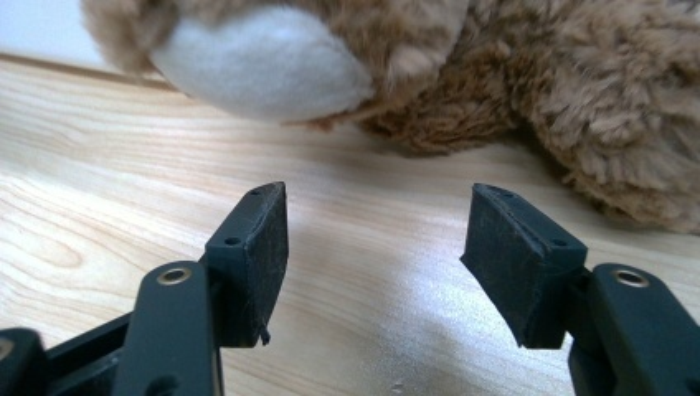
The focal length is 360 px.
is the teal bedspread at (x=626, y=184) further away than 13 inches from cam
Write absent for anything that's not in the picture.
absent
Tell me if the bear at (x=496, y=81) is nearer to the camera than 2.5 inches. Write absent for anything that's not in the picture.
no
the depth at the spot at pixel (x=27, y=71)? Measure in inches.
~9.4 inches
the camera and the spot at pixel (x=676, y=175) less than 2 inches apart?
no
